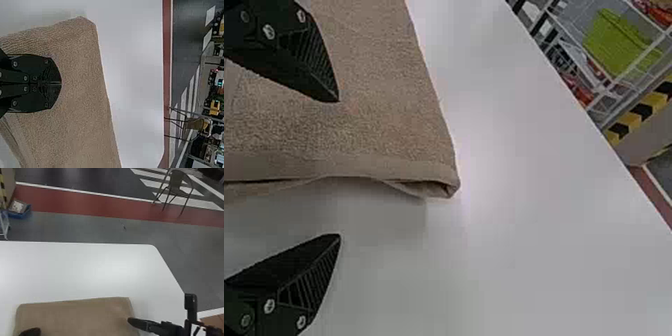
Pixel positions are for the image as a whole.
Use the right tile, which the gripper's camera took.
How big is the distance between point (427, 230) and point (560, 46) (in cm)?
233.8

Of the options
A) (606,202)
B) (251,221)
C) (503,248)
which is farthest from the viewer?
(606,202)

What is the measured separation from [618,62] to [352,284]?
1.668 metres

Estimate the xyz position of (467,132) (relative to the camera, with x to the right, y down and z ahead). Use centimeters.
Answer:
(2.1, -3.9, 32.8)

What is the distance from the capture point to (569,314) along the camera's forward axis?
0.239 metres

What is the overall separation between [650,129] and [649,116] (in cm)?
27.6

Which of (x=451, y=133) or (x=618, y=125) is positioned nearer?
(x=451, y=133)

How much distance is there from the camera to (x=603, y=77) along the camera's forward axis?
77.72 inches

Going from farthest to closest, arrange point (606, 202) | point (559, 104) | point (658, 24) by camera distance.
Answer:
1. point (658, 24)
2. point (559, 104)
3. point (606, 202)

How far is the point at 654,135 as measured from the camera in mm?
2295

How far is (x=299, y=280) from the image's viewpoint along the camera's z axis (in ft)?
0.456

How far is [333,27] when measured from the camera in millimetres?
291

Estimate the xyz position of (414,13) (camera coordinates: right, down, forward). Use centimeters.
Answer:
(-4.9, -23.4, 45.7)

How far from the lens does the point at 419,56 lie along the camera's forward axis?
0.320 meters

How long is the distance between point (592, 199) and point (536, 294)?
0.177 m

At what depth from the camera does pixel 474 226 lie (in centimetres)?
25.1

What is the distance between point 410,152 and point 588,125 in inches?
15.57

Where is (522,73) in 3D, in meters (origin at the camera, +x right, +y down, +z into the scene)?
(0.127, -0.160, 0.511)

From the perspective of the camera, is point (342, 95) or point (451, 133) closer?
point (342, 95)

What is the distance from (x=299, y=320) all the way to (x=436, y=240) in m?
0.106

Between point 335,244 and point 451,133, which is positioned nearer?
point 335,244

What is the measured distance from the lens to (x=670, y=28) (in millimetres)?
1255

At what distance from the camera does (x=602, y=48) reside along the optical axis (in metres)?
1.518
